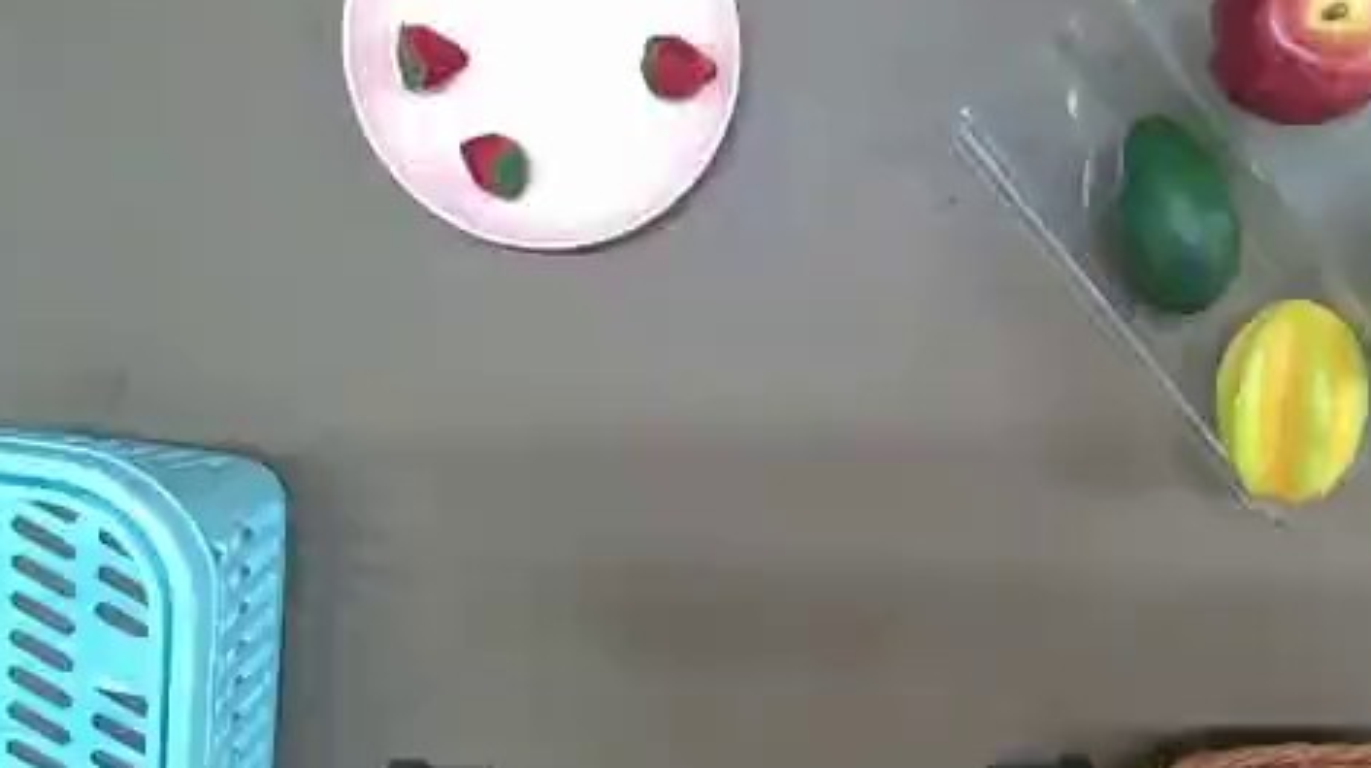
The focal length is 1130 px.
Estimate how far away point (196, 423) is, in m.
0.61
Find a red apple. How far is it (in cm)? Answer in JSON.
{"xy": [1311, 16], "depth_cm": 44.9}
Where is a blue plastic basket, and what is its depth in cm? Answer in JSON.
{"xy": [82, 592], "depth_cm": 61.7}
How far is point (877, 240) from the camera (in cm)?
61.0
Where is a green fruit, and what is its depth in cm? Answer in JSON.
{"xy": [1168, 234], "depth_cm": 53.6}
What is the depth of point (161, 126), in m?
0.58
